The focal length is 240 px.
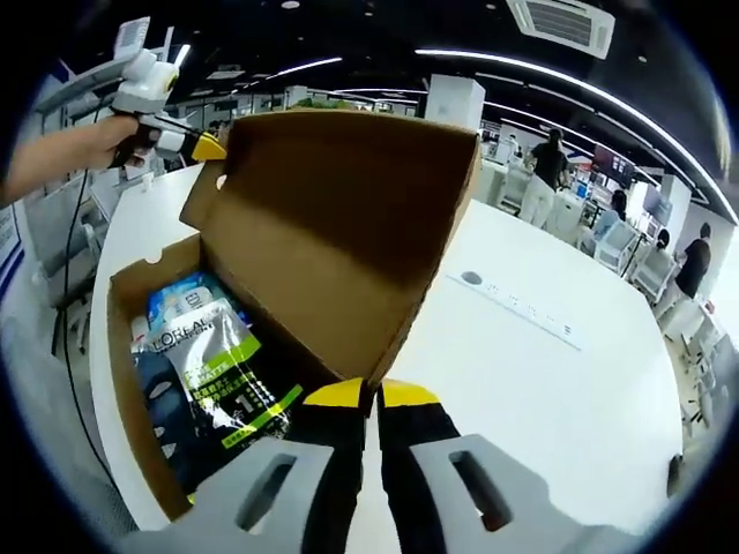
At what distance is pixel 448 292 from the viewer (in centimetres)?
37.3

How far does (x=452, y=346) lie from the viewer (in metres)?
0.283

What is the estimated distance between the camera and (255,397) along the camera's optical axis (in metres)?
0.141

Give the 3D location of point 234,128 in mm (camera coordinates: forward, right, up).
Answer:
(229, -169, 179)

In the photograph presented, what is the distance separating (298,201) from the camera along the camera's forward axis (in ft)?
0.650

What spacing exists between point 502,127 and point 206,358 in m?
7.118

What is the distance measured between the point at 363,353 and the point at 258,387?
0.084m

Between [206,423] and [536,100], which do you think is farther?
[536,100]

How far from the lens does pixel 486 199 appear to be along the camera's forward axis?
2669 mm

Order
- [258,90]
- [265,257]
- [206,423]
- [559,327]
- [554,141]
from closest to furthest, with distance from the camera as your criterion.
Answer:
[206,423]
[265,257]
[559,327]
[554,141]
[258,90]

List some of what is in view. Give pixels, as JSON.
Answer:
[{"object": "shoe box", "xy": [127, 381]}]

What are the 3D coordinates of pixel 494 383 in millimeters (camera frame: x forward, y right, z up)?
(238, 146, -131)

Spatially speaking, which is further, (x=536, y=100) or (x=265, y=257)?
(x=536, y=100)

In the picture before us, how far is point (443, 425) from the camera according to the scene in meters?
0.067

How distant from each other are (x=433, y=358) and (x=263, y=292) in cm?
19.8

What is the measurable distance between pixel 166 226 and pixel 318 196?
0.562 meters

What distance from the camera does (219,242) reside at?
23.9cm

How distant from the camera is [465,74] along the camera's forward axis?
3581 mm
